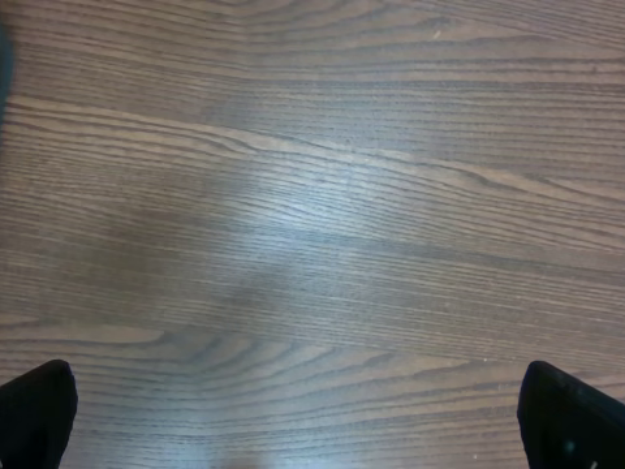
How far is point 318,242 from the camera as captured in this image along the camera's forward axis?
340mm

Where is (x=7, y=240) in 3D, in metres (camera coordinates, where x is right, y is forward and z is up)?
(-0.228, 0.301, -0.004)

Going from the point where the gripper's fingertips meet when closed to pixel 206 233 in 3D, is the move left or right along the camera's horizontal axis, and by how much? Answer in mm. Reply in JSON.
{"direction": "left", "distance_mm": 77}

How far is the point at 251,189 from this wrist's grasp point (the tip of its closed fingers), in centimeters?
24.9

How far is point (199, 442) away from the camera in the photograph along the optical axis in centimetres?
32.7

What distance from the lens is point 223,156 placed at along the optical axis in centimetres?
32.7

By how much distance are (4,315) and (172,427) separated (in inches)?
5.99

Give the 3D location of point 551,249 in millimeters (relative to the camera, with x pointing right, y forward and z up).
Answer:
(206, 375, -13)

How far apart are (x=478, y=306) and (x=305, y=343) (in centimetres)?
15.0

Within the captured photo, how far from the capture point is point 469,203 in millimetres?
362

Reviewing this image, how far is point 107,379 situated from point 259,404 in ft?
0.391

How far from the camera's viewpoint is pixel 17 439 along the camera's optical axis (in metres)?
0.074

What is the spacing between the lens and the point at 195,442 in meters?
0.326

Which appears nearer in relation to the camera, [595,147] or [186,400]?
[186,400]

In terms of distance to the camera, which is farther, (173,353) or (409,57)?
(409,57)

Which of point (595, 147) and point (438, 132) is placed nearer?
point (438, 132)

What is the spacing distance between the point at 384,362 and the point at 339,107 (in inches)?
8.32

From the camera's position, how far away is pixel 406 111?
351 millimetres

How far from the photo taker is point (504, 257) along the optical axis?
368 mm

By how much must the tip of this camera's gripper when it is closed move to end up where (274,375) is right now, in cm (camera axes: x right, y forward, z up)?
(-2.5, 24.1, -7.9)

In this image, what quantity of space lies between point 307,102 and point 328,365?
0.212m

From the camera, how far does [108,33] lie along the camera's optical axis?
31.1cm

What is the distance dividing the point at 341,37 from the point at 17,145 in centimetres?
26.3

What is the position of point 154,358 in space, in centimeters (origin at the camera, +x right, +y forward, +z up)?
(-12.2, 32.0, -9.6)

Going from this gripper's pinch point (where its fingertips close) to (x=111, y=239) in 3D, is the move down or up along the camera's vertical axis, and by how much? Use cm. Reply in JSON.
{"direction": "up", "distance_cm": 3.1}
